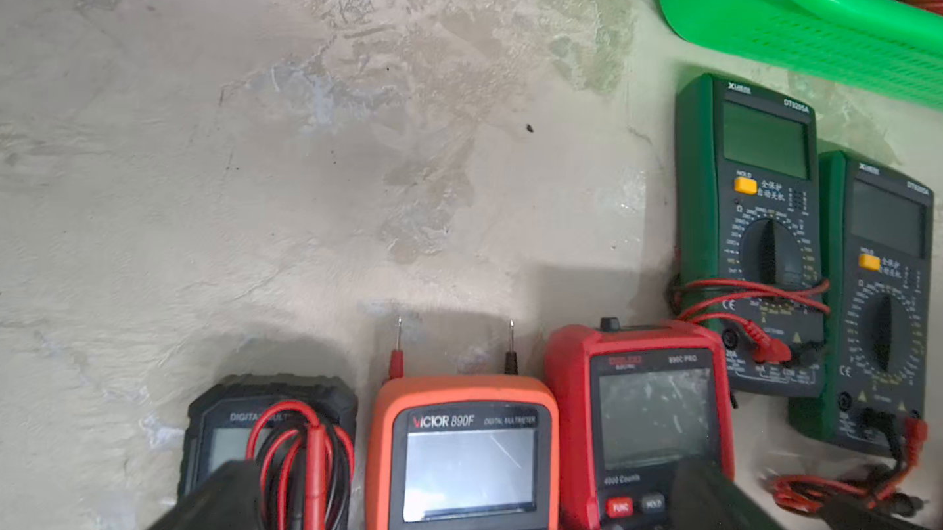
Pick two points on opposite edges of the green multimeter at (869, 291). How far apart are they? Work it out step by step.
Physical size ≈ 16.6 cm
Edges: (851, 448), (885, 166)
Apparent size = √((885 − 851)² + (448 − 166)²) = 284 px
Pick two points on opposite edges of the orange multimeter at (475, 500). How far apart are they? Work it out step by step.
Physical size ≈ 8.0 cm
Edges: (365, 502), (558, 499)
Apparent size = √((558 − 365)² + (502 − 499)²) = 193 px
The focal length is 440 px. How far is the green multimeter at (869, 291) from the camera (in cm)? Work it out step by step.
Depth = focal length × physical size ÷ apparent size = 440 × 16.6 ÷ 284 = 25.7 cm
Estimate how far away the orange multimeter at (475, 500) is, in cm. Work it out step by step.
Depth = focal length × physical size ÷ apparent size = 440 × 8.0 ÷ 193 = 18.2 cm
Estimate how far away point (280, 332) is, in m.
0.206
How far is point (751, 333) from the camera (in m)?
0.225
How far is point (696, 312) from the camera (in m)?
0.234
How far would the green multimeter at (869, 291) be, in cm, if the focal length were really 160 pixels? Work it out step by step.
Depth = focal length × physical size ÷ apparent size = 160 × 16.6 ÷ 284 = 9.4 cm
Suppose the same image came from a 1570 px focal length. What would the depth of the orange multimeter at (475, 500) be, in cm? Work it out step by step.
Depth = focal length × physical size ÷ apparent size = 1570 × 8.0 ÷ 193 = 65.1 cm
